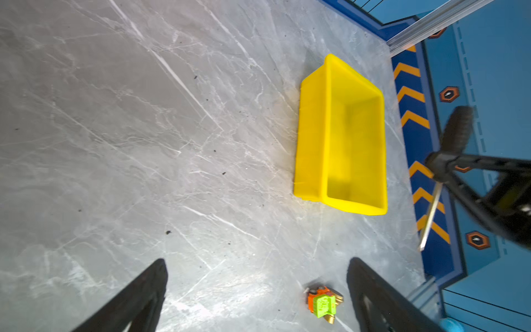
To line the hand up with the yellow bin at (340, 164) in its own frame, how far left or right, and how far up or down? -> Right by 0.170 m / down by 0.094 m.
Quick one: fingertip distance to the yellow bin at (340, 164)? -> Approximately 0.352 m.
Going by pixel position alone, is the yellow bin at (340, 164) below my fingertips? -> No.
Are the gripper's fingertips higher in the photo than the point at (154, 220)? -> No.
